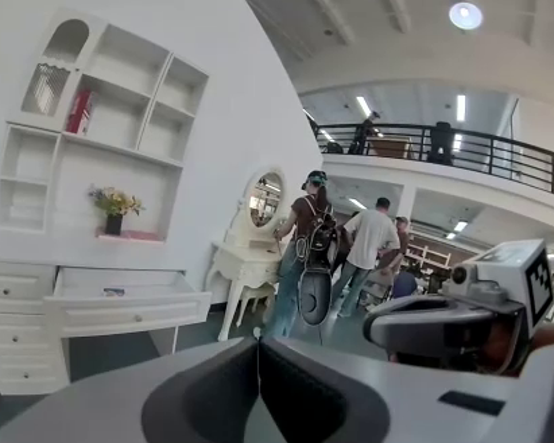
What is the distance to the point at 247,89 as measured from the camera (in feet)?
5.388

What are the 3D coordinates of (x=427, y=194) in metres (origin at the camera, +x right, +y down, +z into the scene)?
(3.007, -0.589, 3.628)

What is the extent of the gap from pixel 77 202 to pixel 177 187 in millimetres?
638

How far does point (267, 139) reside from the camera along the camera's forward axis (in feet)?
6.407

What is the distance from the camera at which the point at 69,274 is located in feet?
1.805

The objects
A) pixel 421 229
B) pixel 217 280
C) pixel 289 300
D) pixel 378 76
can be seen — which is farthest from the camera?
pixel 421 229

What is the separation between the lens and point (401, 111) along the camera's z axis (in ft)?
15.113

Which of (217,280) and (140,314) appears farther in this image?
(217,280)

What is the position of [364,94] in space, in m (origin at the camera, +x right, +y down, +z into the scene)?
(2.411, -3.476, 5.000)

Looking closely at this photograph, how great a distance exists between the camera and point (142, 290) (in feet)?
2.564

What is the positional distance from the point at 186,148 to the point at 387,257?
2996mm

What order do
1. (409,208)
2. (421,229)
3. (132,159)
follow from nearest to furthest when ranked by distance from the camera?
(132,159), (409,208), (421,229)

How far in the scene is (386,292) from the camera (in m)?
2.864

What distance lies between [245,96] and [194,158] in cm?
74.9

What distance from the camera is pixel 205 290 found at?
1710 mm

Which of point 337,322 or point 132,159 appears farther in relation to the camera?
point 337,322

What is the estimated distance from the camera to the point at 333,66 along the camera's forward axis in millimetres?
4707

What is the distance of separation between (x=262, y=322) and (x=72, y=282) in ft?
5.854

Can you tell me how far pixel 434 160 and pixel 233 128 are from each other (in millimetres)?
3950

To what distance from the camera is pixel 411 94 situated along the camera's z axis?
13.990 ft

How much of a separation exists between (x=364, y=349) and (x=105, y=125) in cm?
310.1

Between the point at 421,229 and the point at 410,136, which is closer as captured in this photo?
the point at 410,136

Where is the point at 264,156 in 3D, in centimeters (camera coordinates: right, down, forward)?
(-11.4, -64.0, 197.4)
